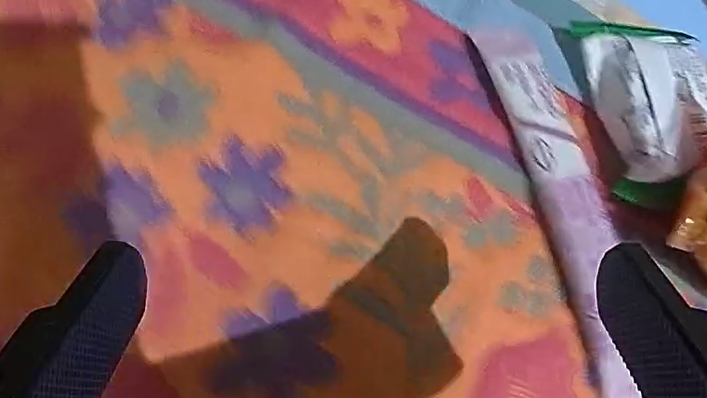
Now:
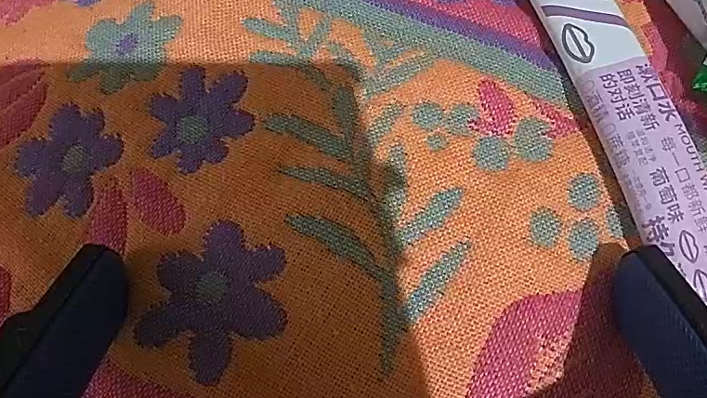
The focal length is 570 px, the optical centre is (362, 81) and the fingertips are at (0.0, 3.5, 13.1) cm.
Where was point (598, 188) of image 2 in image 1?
[549, 269]
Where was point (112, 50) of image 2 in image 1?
[149, 106]
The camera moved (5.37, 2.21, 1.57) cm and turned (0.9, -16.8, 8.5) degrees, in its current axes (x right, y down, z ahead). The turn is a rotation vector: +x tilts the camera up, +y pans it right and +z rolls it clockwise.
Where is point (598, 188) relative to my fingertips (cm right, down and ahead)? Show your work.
Same point in image 1: (549, 269)
Lens distortion: large, but it mostly cancels out here
Without the rotation = (549, 269) rotated by (-0.9, 16.8, -8.5) degrees = (795, 263)
Parallax in x = 795 − 598 = 197 px
Pixels from centre = 795 − 362 = 433 px
Depth = (focal length × move right − pixels from centre × move ahead) / parallax = (570 × 5.37 − 433 × 1.57) / 197 = (3060.9 − 679.81) / 197 = 2381.09 / 197 = 12.1 cm
Right of the camera ≈ 5.4 cm
Down from the camera ≈ 2.5 cm
From the fingertips = (right, down, depth) − fingertips = (5.4, 2.5, 12.1) − (0.0, 3.5, 13.1) = (5.4, -1.0, -1.0) cm
Between the fingers? no
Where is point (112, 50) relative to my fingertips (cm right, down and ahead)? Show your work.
Same point in image 1: (149, 106)
Lens distortion: large, but it mostly cancels out here
Without the rotation = (149, 106) rotated by (-0.9, 16.8, -8.5) degrees = (331, 131)
Parallax in x = 331 − 112 = 219 px
Pixels from centre = 331 − 362 = -31 px
Depth = (focal length × move right − pixels from centre × move ahead) / parallax = (570 × 5.37 − (-31) × 1.57) / 219 = (3060.9 − (-48.67)) / 219 = 3109.57 / 219 = 14.2 cm
Right of the camera ≈ -6.7 cm
Down from the camera ≈ -0.8 cm
From the fingertips = (right, down, depth) − fingertips = (-6.7, -0.8, 14.2) − (0.0, 3.5, 13.1) = (-6.7, -4.3, 1.1) cm
Between the fingers? no
